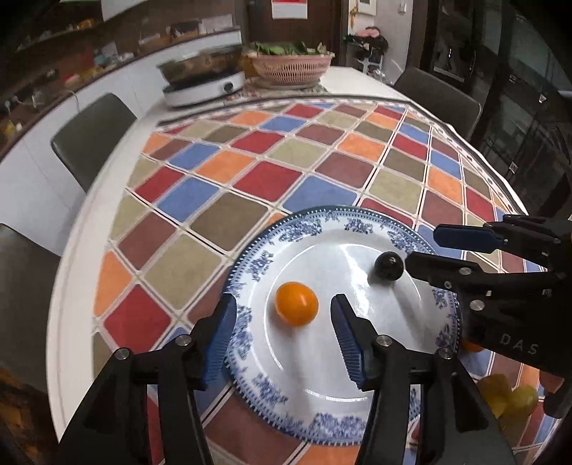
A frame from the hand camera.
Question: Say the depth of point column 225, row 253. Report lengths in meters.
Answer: 0.213 m

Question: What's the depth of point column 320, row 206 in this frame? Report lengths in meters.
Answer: 0.222 m

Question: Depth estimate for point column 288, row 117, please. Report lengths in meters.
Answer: 0.384 m

